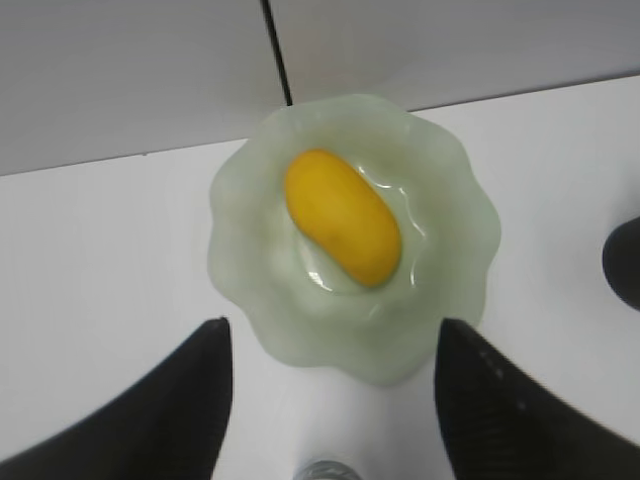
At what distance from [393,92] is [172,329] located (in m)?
0.262

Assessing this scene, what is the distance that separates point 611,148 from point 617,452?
1.375ft

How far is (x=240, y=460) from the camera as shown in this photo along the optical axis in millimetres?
381

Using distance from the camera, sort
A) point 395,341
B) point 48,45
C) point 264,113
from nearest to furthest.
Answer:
1. point 48,45
2. point 395,341
3. point 264,113

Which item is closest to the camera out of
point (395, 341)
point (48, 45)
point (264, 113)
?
point (48, 45)

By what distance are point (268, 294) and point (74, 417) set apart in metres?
0.178

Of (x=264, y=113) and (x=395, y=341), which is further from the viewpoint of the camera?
(x=264, y=113)

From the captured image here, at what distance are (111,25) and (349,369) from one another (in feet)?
0.878

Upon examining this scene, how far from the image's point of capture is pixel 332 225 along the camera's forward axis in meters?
0.361

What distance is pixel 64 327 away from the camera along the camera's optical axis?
40.7 centimetres

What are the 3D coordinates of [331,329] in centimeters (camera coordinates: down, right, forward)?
(6.8, 0.8, 38.1)

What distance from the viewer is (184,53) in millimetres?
309

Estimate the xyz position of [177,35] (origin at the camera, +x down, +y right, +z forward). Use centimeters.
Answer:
(-12.1, -8.4, 29.2)

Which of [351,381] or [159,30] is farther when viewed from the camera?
[351,381]

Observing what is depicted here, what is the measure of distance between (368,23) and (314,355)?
0.745ft

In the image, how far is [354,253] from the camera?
360 millimetres

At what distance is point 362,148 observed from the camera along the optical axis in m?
0.399

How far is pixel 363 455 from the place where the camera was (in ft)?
1.242

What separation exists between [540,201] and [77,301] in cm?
38.8

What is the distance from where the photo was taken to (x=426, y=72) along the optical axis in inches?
14.88

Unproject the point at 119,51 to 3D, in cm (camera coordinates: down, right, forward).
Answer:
(-11.4, -12.0, 29.7)

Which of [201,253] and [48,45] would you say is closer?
[48,45]

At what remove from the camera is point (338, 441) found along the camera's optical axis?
38.1 cm
